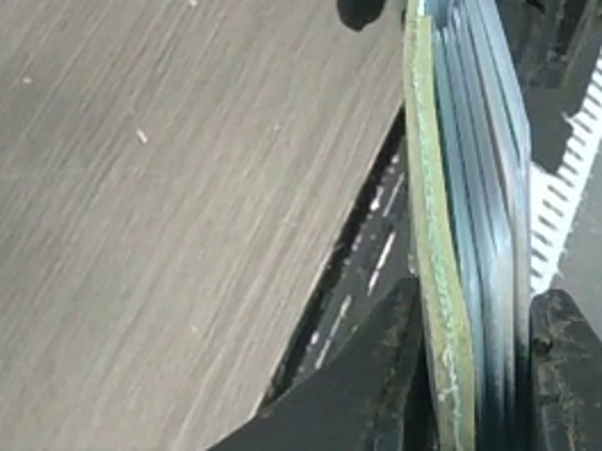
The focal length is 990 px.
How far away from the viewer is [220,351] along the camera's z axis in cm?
50.4

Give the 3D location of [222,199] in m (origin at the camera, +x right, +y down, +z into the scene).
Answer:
(-0.037, -0.014, 0.518)

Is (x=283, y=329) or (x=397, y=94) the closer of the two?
(x=283, y=329)

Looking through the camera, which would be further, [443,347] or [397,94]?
[397,94]

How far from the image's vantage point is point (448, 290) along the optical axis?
0.099 meters

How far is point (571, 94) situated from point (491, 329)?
0.554 metres

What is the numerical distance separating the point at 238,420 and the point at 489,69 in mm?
397

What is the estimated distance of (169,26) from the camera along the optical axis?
523mm

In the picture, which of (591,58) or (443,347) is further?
(591,58)

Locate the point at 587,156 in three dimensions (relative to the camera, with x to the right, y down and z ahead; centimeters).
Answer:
(18.7, -4.5, 62.2)

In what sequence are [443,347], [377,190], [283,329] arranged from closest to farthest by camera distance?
[443,347] < [283,329] < [377,190]

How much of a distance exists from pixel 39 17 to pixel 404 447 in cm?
44.1

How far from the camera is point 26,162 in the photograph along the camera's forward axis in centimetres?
48.3

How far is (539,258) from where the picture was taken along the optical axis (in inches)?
23.34

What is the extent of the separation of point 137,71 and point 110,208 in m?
0.071

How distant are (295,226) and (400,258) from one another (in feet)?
0.214

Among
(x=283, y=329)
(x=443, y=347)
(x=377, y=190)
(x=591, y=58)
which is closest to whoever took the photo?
(x=443, y=347)

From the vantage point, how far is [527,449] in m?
0.107

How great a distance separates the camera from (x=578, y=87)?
2.067 feet

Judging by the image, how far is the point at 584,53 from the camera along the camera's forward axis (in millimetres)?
637

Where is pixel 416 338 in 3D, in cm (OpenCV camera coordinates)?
(1.4, 1.4, 11.9)

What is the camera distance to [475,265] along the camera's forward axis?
105mm

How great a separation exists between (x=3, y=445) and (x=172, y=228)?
122mm
